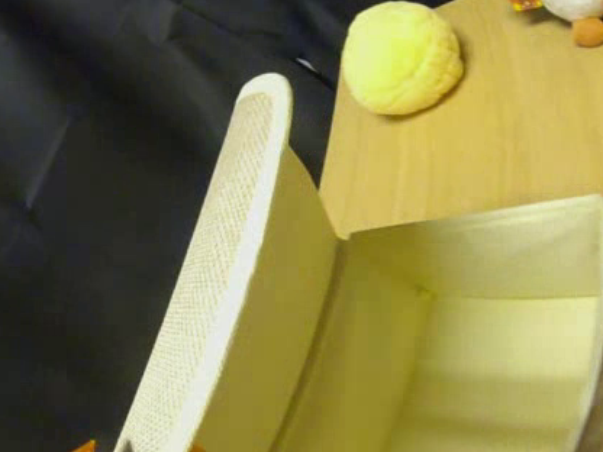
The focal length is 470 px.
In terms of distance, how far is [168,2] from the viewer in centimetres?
84.6

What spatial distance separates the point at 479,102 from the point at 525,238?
1.064ft

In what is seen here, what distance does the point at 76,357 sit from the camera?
71.8 centimetres

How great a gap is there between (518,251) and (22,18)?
0.887 m

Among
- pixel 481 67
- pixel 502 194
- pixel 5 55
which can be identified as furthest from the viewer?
pixel 5 55

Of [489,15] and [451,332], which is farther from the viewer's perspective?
[489,15]

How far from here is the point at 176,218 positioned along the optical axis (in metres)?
0.877

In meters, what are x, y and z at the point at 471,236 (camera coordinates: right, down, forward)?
(0.114, 0.006, 0.301)

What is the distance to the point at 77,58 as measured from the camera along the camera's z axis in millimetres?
775

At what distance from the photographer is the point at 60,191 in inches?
28.64

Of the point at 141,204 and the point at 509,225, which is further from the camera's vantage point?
the point at 141,204

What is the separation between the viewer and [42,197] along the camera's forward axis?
706mm

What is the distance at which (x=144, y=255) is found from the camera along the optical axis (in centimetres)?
82.3

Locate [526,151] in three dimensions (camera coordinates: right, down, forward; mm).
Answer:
(250, -90, 467)

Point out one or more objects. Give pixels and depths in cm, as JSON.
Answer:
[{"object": "storage box", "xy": [476, 406], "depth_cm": 35.5}, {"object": "yellow ball", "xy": [400, 58], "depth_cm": 52.8}]

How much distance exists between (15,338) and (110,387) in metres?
0.206

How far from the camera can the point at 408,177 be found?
58.6 cm

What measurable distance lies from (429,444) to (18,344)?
646mm
